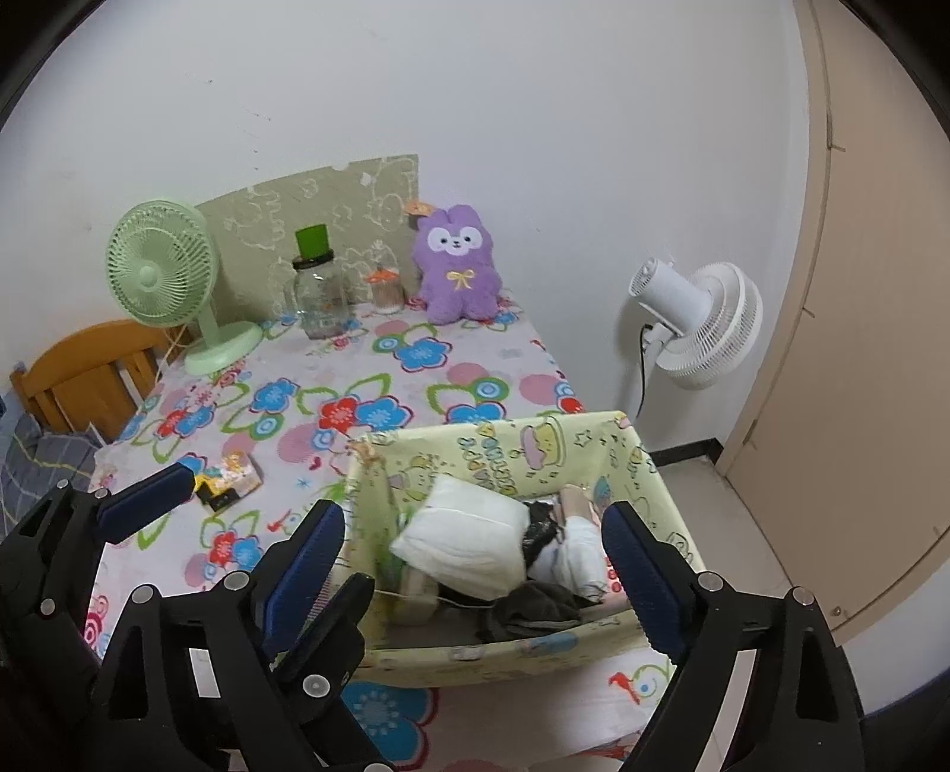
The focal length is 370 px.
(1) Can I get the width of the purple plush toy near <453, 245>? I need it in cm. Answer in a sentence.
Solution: The purple plush toy near <453, 245> has a width of 11.8 centimetres.
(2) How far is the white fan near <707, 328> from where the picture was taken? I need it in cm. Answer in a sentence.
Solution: The distance from the camera to the white fan near <707, 328> comes out to 57.2 centimetres.
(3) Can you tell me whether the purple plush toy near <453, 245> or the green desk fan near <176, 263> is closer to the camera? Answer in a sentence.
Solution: Looking at the purple plush toy near <453, 245> and the green desk fan near <176, 263>, what sits nearer the lens is the green desk fan.
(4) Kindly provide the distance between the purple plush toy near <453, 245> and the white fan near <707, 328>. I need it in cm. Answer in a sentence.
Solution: From the purple plush toy near <453, 245> to the white fan near <707, 328> it is 48.6 centimetres.
